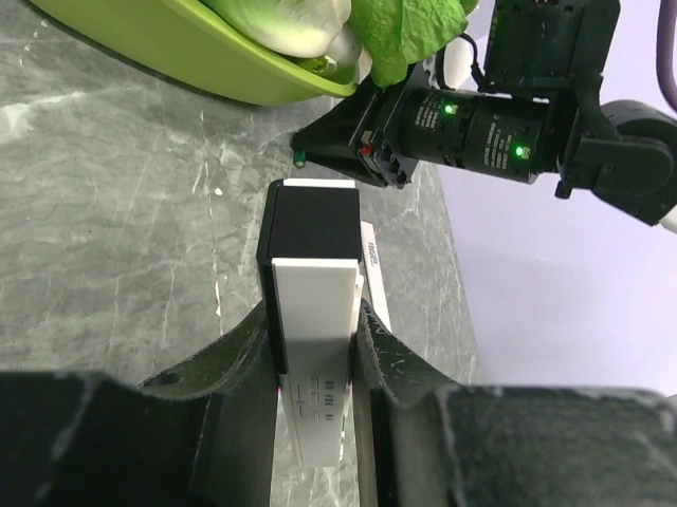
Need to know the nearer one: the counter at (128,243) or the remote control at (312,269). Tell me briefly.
the remote control

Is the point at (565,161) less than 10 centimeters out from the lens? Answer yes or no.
No.

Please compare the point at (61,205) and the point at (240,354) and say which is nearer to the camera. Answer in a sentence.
The point at (240,354) is the nearer one.

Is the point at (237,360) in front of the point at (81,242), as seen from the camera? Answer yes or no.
Yes.

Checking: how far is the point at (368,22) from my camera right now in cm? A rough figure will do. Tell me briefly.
Looks like 28 centimeters.

